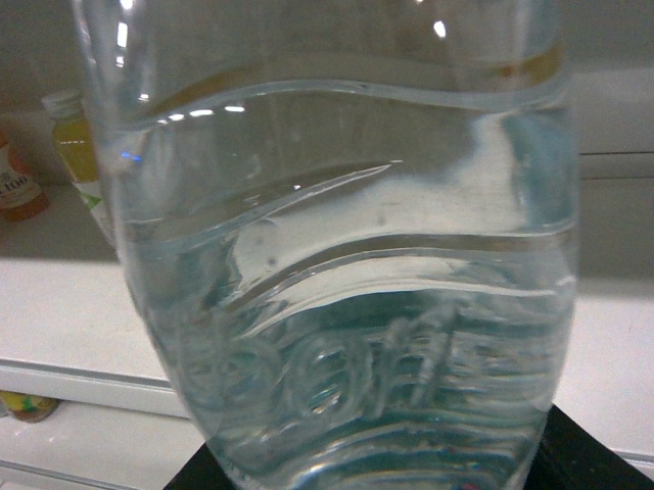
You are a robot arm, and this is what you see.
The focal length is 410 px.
Input: Determine the distance from the surface at [68, 377] to the white shelf at [61, 316]. Measure in centimeters.
Output: 8.6 centimetres
Input: Depth-wise, the surface at [122, 358] or the white shelf at [61, 316]: which comes first?
Output: The surface at [122, 358]
Input: How far off is the surface at [68, 320] from whoever took this picture, in centimeters?
Output: 42.2 centimetres
Input: Which one is more distant from the lens: the surface at [21, 359] or the surface at [25, 435]?
Output: The surface at [25, 435]
